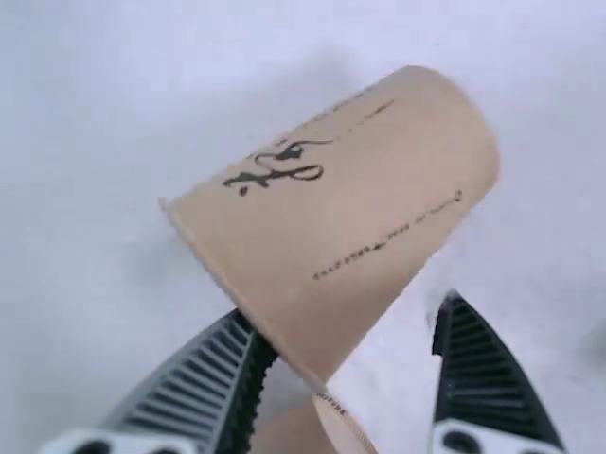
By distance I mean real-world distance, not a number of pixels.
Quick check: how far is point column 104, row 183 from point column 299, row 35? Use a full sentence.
Measured in 3D, the distance from point column 104, row 183 to point column 299, row 35 is 3.8 inches.
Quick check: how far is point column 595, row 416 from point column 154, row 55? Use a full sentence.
Measured in 3D, the distance from point column 595, row 416 to point column 154, row 55 is 9.5 inches.
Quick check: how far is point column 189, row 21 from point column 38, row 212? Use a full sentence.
Measured in 3D, the distance from point column 189, row 21 to point column 38, row 212 is 3.9 inches.
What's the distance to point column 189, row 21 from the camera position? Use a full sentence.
The distance from the camera to point column 189, row 21 is 6.4 inches.
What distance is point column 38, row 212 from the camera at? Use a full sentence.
Point column 38, row 212 appears at a camera distance of 7.0 inches.
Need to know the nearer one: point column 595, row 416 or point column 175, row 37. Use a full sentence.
Weighing point column 595, row 416 against point column 175, row 37 for camera distance, the nearer is point column 175, row 37.
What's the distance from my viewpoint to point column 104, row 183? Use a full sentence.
The image puts point column 104, row 183 at a depth of 6.9 inches.
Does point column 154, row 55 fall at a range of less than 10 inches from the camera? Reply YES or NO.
YES.
